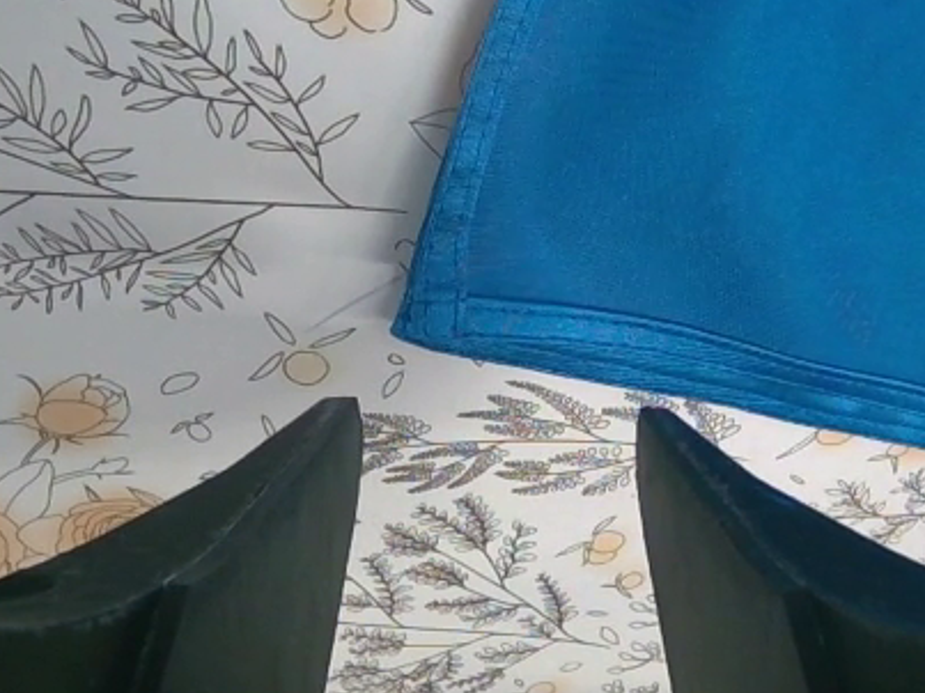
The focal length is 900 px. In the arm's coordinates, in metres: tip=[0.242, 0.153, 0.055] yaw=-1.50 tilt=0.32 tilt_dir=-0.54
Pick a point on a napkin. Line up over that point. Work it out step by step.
Napkin: at (889, 76)
Going straight down, the gripper lands at: (467, 321)
Gap right in the picture ~ 0.083 m
Gap up in the picture ~ 0.040 m
Picture right, in the arm's axes = (cos(yaw), sin(yaw)) = (cos(-1.50), sin(-1.50)) = (0.071, -0.997)
Picture up, in the arm's axes = (-sin(yaw), cos(yaw)) = (0.997, 0.071)
Move = gap right * picture right + gap up * picture up = 0.083 * (0.071, -0.997) + 0.040 * (0.997, 0.071) = (0.046, -0.080) m
Goal = tip + move = (0.242, 0.153) + (0.046, -0.080) = (0.288, 0.073) m
Length of the move = sqrt(0.046**2 + (-0.080)**2) = 0.092 m
Lined up before the move (within 0.02 m)? 0.092 >= 0.02, so no
